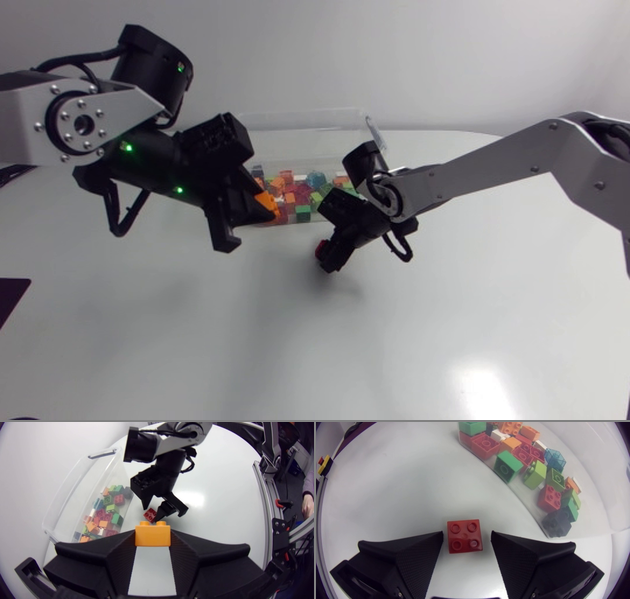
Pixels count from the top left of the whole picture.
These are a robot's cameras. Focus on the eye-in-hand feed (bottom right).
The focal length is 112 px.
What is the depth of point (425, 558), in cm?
7.0
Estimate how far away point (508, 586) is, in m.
0.068
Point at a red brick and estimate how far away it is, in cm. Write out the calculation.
Position in the image: (464, 536)
Opposite edges: (447, 537), (481, 534)
Size in the image = √((481 − 447)² + (537 − 534)²) = 34 px
Physical size ≈ 3.2 cm
Depth = focal length × physical size ÷ size in the image = 112 × 3.2 ÷ 34 = 10.5 cm
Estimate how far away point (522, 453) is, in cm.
9.1
